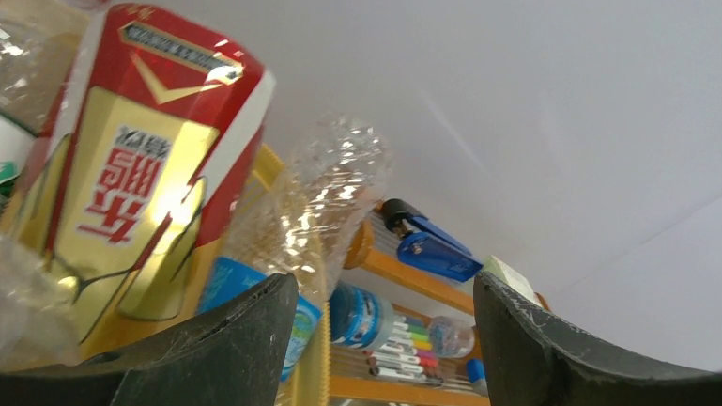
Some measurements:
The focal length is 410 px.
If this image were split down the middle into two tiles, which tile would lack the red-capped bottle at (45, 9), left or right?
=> right
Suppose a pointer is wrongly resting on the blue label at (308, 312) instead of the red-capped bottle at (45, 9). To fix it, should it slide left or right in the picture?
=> left
